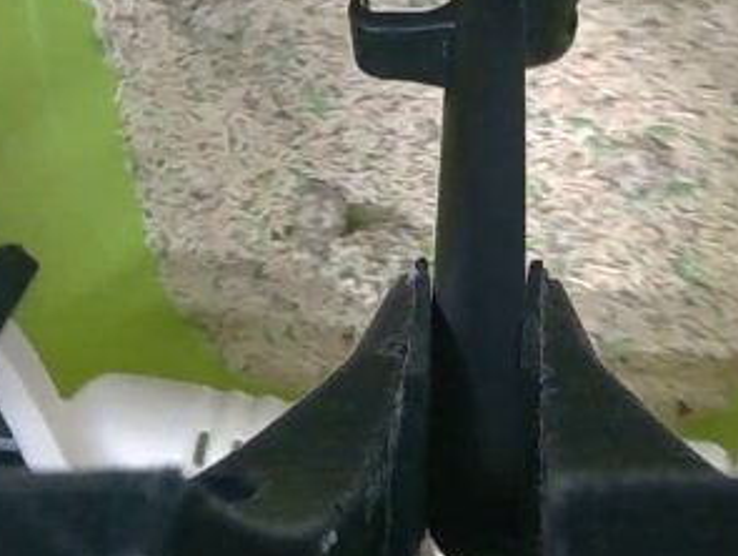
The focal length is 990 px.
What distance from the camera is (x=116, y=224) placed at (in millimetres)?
388

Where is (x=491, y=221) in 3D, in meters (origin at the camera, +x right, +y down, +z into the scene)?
(0.017, -0.008, 0.132)

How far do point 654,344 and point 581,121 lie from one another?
9.2 cm

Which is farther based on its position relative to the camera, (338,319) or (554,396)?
(338,319)

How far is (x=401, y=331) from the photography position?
0.394ft

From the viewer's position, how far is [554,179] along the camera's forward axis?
339 mm

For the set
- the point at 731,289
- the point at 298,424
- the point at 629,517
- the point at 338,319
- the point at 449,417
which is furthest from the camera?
the point at 338,319

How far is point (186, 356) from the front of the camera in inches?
16.19

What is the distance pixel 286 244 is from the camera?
383 mm

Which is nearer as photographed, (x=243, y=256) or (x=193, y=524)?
(x=193, y=524)

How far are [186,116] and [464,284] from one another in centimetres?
26.0

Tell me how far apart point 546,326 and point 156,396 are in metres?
0.244

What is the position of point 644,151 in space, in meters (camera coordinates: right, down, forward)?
(0.092, -0.042, 0.319)

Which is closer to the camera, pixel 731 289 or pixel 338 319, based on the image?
pixel 731 289

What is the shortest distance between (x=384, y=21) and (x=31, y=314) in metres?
0.206

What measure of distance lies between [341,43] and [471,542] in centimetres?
24.7

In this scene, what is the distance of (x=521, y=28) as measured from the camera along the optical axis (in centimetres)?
15.2

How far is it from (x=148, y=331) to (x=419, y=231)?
0.113 metres

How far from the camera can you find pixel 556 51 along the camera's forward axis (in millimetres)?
204

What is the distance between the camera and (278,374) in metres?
0.421

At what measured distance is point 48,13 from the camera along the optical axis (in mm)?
340

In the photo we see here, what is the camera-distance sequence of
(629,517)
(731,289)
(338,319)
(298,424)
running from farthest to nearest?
(338,319)
(731,289)
(298,424)
(629,517)

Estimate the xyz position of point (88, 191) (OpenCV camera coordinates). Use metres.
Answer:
(-0.100, -0.032, 0.376)
